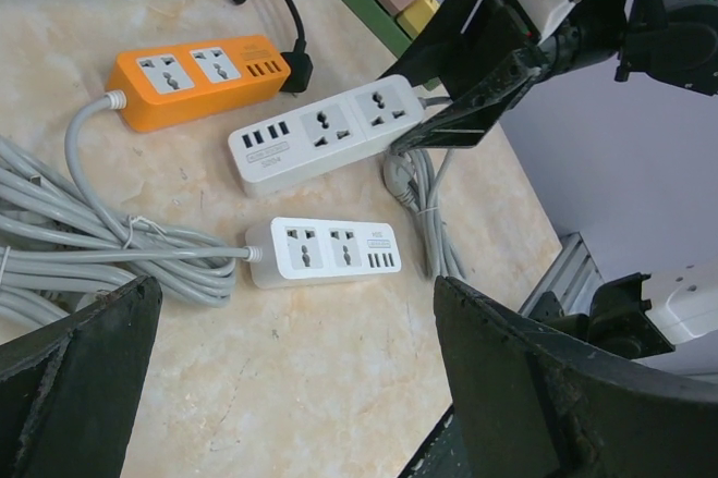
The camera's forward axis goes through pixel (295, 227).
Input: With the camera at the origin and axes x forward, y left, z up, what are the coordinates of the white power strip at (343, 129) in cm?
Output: (37.6, -3.9, 7.9)
